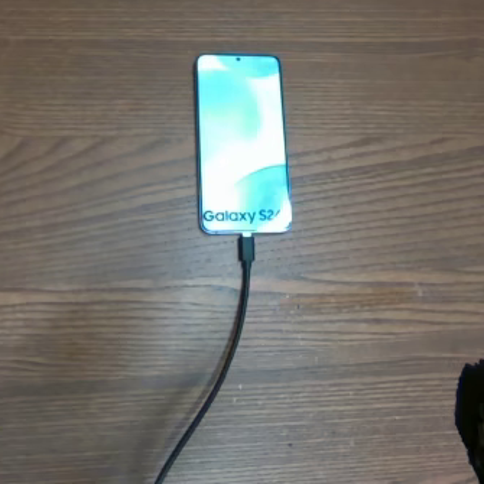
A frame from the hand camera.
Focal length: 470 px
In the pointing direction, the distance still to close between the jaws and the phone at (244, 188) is 0.29 m.
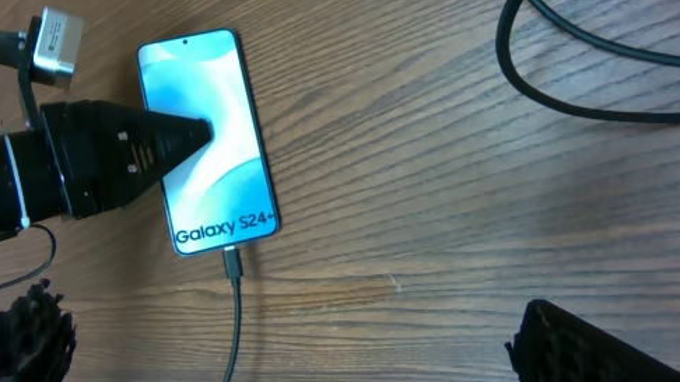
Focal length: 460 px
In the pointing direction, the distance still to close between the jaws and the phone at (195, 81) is 0.26 m.
